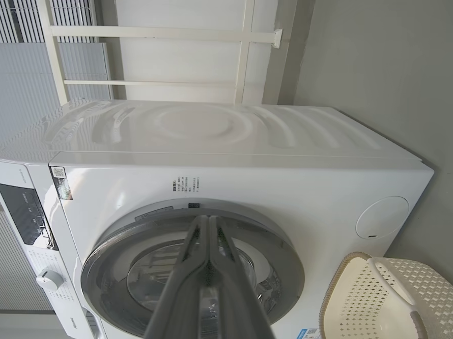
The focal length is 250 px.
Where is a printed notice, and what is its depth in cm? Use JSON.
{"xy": [187, 183], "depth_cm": 41.1}
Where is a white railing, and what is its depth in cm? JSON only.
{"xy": [243, 36], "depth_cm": 94.6}
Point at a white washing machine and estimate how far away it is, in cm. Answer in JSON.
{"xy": [107, 176], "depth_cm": 39.9}
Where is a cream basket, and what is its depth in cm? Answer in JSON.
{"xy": [399, 320], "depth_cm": 52.2}
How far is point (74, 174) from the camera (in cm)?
39.7
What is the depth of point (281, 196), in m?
0.428
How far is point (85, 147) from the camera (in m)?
0.437
